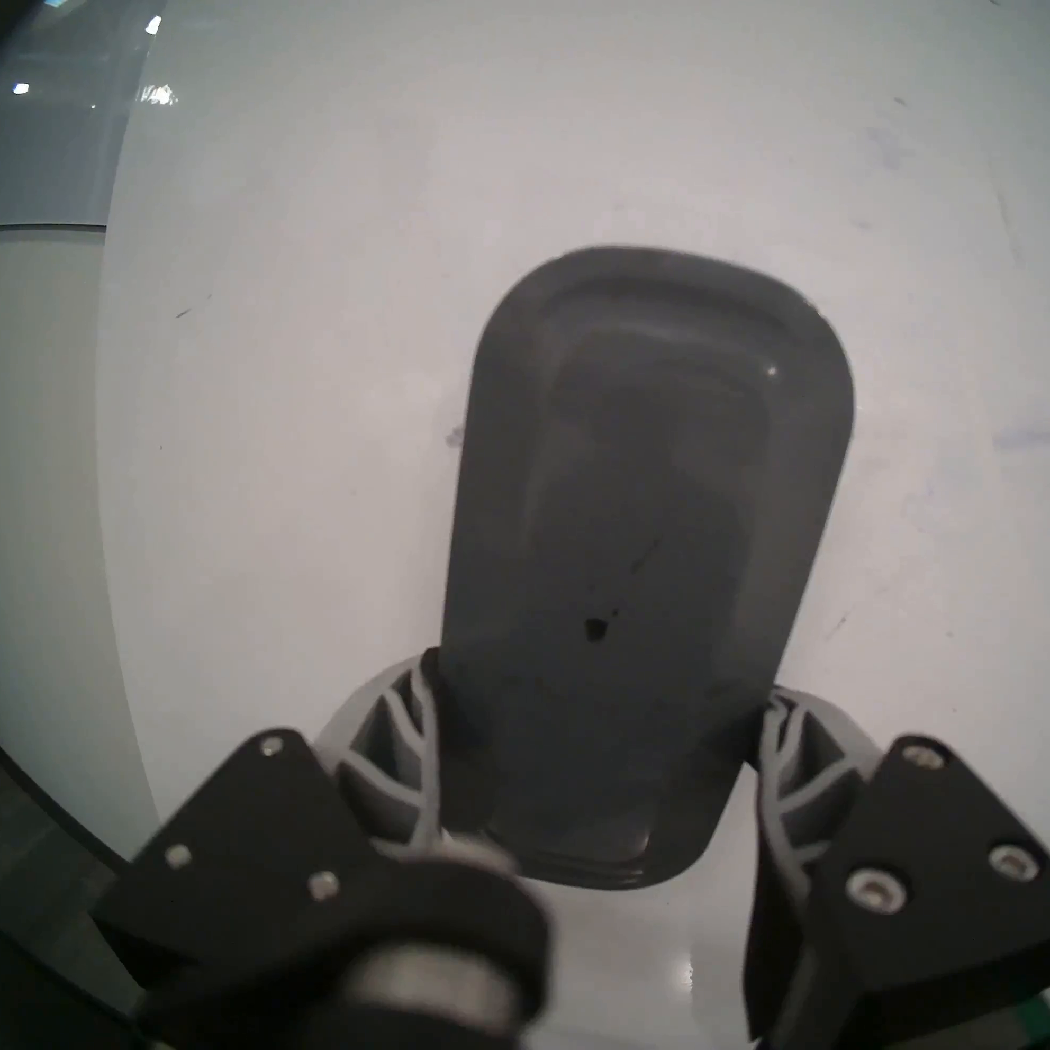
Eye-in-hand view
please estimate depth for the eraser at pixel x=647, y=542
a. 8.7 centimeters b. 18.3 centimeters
a
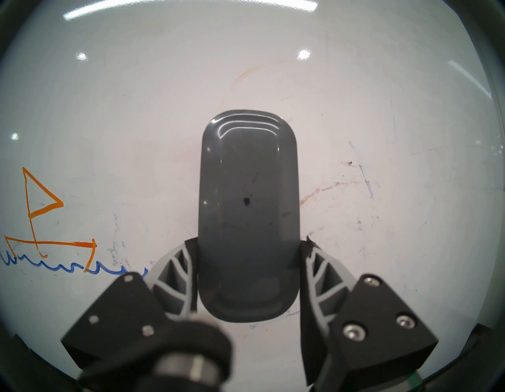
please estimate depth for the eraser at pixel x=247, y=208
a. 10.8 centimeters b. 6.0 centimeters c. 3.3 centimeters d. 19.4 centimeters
a
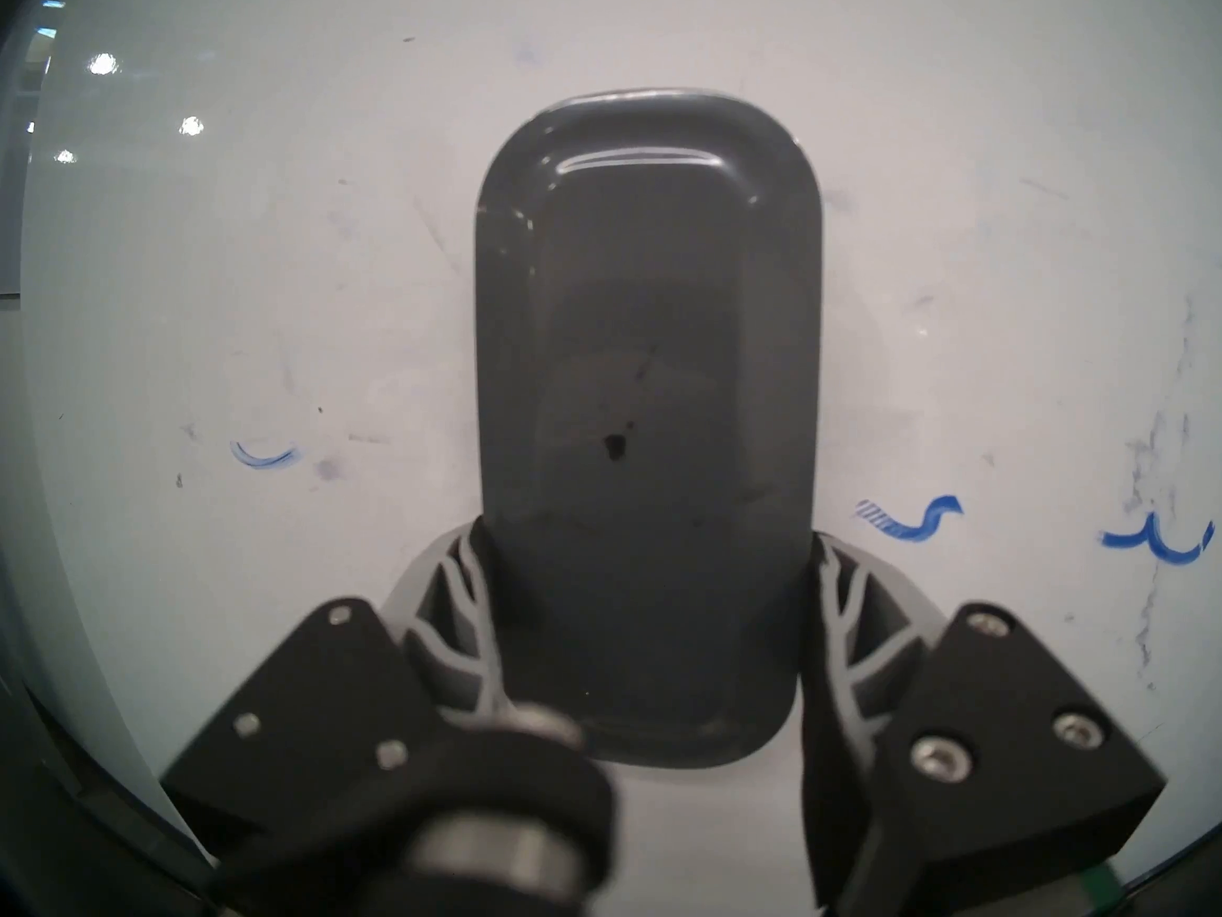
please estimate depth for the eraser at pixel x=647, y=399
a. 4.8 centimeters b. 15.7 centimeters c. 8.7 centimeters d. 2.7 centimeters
c
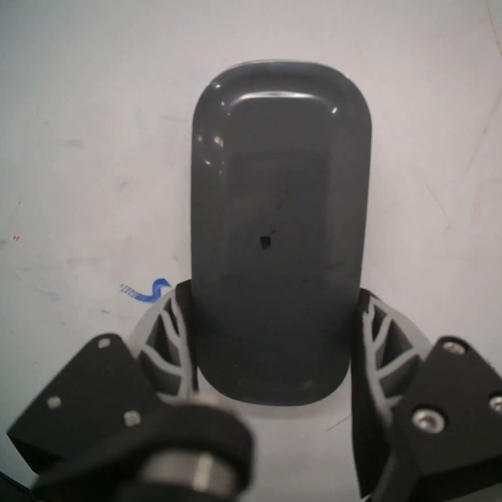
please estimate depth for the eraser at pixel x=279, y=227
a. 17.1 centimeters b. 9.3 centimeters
b
